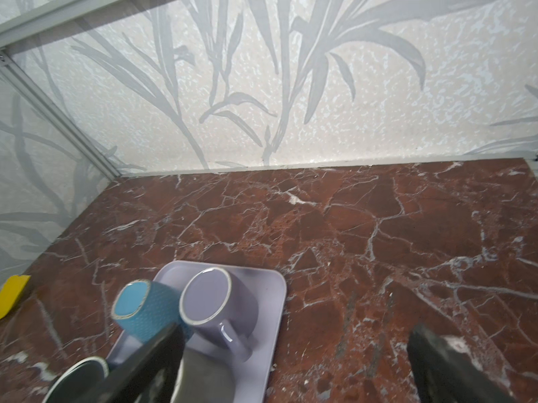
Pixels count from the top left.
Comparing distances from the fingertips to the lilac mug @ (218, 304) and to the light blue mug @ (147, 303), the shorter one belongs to the lilac mug.
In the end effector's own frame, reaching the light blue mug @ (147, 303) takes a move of 18.9 centimeters left, 15.9 centimeters down and 15.3 centimeters forward.
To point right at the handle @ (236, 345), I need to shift 6.6 centimeters left and 18.7 centimeters down.
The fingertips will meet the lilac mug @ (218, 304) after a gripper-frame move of 9.1 centimeters left, 15.1 centimeters down and 14.4 centimeters forward.
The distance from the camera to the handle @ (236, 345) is 28.2 centimeters.
